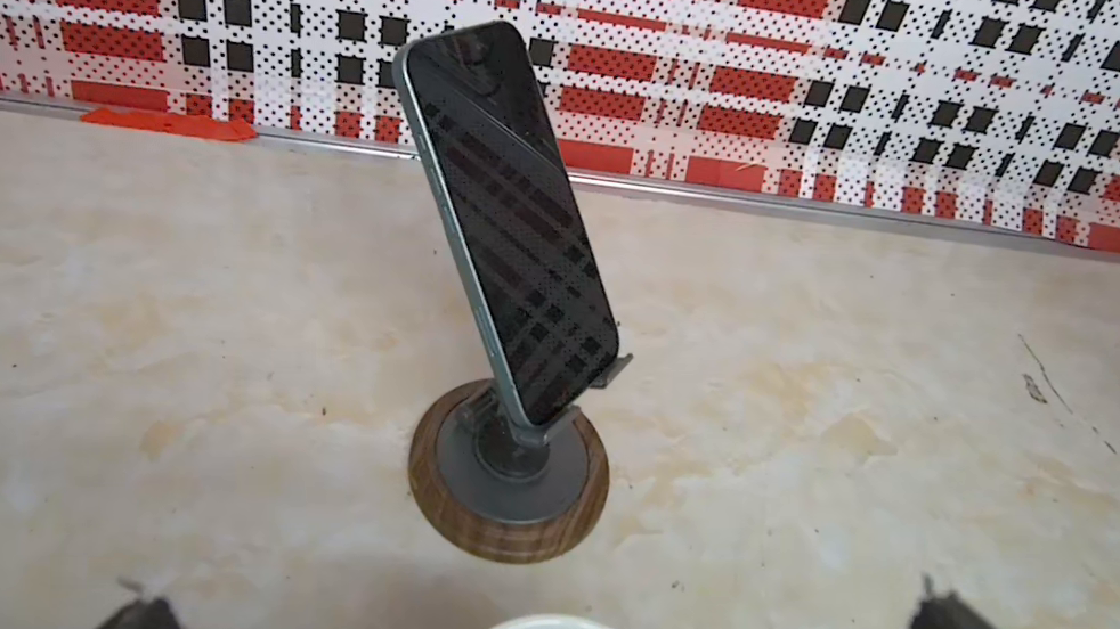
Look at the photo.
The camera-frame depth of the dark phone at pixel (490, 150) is 30.0 cm.
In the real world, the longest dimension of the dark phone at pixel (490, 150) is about 14.5 cm.
